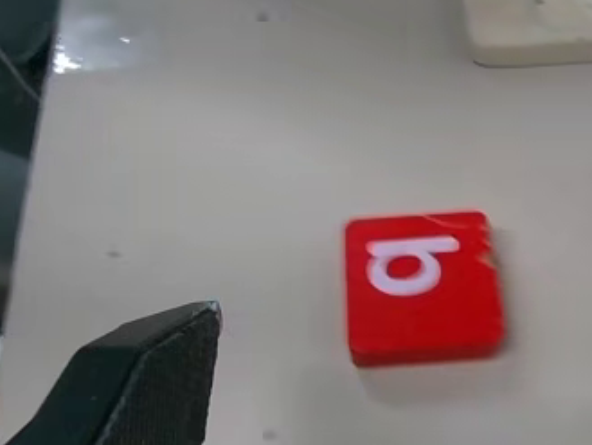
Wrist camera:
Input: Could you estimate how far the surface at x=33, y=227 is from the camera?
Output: About 16.7cm from the camera.
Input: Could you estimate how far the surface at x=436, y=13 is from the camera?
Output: About 19.0cm from the camera.
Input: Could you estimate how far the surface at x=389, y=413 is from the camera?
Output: About 12.9cm from the camera.
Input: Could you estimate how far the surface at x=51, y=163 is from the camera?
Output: About 17.8cm from the camera.
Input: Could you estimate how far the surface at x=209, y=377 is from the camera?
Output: About 9.8cm from the camera.
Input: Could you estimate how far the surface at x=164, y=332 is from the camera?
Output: About 8.5cm from the camera.
